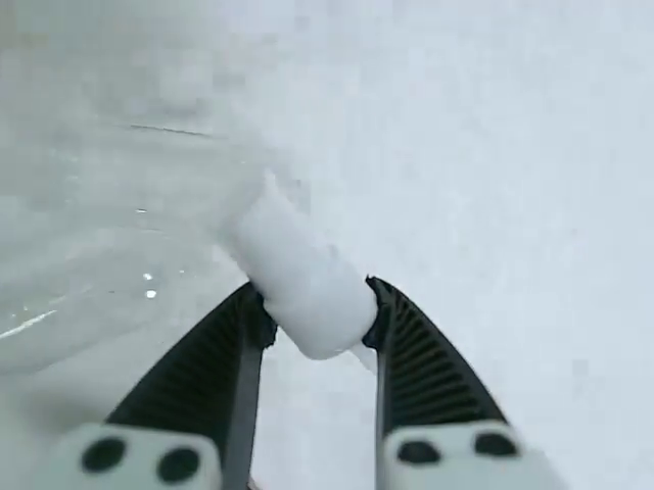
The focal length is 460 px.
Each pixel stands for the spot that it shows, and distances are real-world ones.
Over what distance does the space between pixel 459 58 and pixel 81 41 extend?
168 millimetres

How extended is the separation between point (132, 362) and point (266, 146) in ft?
0.449

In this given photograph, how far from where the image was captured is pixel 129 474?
6.9 centimetres

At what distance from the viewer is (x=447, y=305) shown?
9.62 inches

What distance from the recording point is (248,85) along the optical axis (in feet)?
0.686

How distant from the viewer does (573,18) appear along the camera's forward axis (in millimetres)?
208

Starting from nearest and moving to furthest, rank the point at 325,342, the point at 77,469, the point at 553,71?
the point at 77,469, the point at 325,342, the point at 553,71

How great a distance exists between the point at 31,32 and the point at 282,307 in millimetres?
178

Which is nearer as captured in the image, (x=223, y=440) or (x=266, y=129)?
(x=223, y=440)

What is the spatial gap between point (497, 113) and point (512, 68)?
0.067 ft

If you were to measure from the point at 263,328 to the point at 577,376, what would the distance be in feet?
0.698

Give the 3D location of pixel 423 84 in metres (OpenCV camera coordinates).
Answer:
(0.040, -0.074, 0.213)

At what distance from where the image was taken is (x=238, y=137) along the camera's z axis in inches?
8.49

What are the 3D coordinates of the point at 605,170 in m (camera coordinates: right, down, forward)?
(0.132, -0.036, 0.226)

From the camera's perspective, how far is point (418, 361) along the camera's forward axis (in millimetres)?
103

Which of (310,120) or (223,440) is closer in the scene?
(223,440)

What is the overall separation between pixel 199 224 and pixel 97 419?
0.127 m

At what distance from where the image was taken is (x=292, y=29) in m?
0.204

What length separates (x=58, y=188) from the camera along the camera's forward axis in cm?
21.9

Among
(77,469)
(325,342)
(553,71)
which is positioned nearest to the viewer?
(77,469)

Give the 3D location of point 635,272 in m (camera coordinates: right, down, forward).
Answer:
(0.156, 0.014, 0.242)

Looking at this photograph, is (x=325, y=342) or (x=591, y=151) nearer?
(x=325, y=342)

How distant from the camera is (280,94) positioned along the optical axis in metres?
0.211
